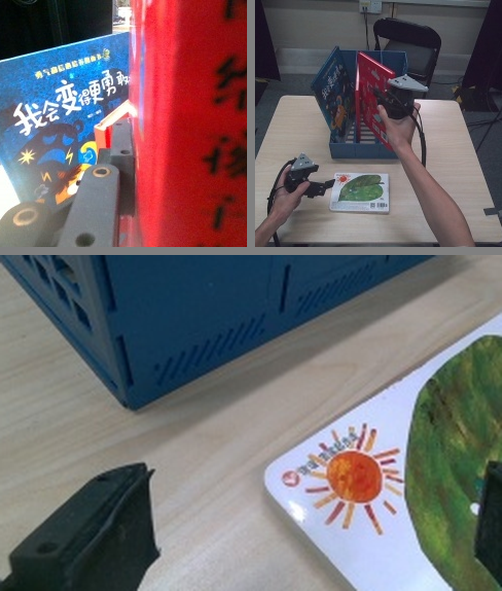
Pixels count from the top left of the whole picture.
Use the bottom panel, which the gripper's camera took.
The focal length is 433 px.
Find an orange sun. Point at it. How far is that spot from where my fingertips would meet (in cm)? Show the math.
Where the fingertips would meet: at (312, 483), depth ≈ 11.2 cm
Orange sun: at (353, 475), depth ≈ 16.9 cm
Forward = object depth - fingertip depth = 16.9 - 11.2 = 5.7 cm
Right of the fingertips ≈ 2.1 cm
Down from the fingertips ≈ 0.0 cm
Total distance = sqrt(forward^2 + right^2 + down^2) = sqrt(5.7^2 + 2.1^2 + 0.0^2) = 6.1 cm
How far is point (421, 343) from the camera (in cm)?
23.6
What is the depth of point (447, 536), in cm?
15.8
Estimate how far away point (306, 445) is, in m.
0.175
